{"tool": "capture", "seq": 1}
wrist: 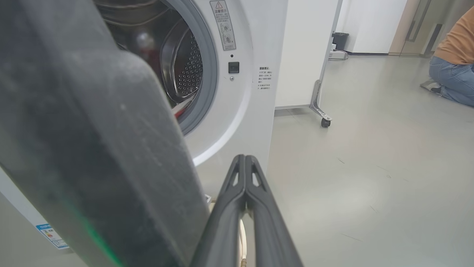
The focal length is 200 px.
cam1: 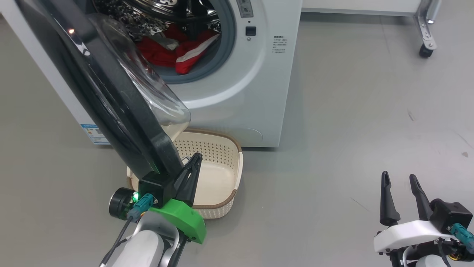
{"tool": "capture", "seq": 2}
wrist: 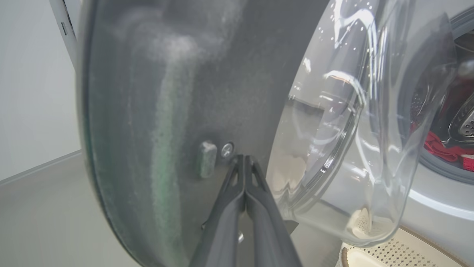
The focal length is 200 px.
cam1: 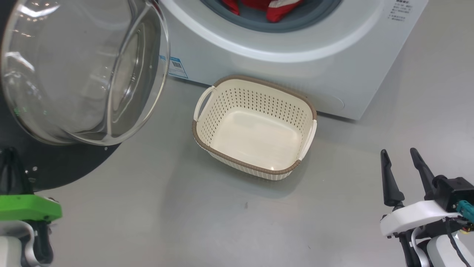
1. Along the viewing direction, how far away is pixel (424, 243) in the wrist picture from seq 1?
543 mm
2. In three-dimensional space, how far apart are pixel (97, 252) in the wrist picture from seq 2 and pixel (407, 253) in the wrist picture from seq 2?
802 mm
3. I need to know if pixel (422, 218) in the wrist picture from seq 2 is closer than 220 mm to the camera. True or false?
false
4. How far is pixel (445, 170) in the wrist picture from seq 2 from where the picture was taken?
387 mm
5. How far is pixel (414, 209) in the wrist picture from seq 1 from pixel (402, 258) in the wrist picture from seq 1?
233 mm
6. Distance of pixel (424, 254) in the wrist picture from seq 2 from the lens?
435 mm
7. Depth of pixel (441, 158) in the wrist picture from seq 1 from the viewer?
895 mm
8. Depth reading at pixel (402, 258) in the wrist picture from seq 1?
508 mm
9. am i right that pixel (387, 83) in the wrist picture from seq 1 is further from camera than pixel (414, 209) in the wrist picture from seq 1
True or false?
true
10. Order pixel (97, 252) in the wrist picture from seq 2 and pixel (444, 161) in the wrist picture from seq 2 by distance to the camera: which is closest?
pixel (444, 161) in the wrist picture from seq 2
